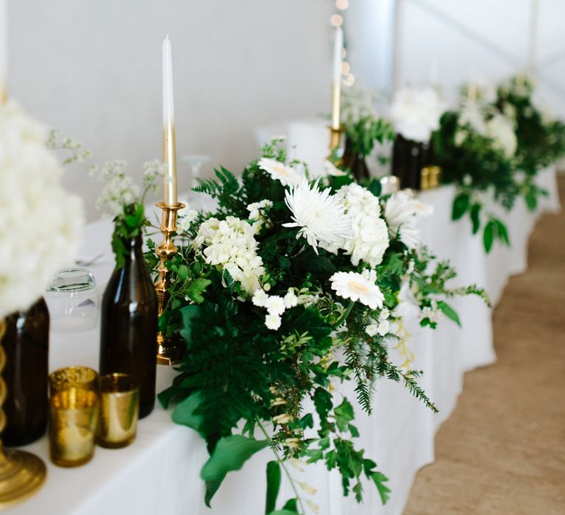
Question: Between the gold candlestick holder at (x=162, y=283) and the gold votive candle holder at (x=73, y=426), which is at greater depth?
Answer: The gold candlestick holder.

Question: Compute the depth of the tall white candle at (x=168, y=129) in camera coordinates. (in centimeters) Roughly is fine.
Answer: About 151 centimeters.

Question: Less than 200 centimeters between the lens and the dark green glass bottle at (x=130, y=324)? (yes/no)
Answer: Yes.

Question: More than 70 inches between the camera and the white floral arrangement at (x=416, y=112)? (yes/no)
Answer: Yes.

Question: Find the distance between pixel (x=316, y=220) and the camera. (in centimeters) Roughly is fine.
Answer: About 159 centimeters.

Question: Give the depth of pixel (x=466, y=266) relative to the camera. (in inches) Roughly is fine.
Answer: About 131 inches.

